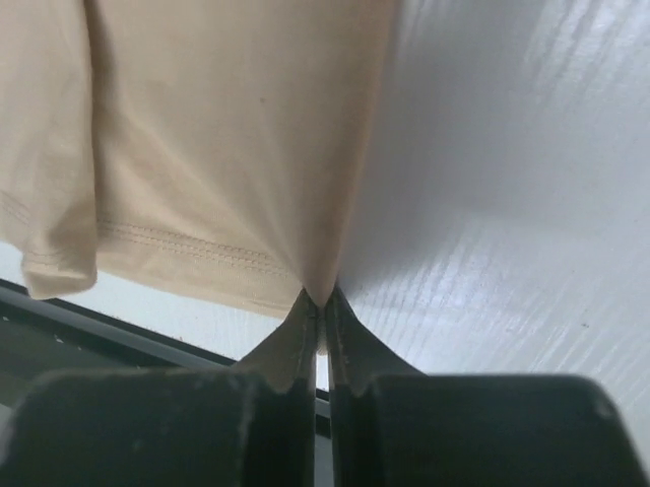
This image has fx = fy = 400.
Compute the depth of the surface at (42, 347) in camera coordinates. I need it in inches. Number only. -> 9.7
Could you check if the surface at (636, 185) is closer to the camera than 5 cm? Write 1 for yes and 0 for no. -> 0
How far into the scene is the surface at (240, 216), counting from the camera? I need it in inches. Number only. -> 5.3
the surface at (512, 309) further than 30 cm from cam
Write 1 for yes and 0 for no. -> 0
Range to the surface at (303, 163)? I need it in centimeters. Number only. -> 11.7
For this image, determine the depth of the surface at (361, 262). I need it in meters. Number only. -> 0.133
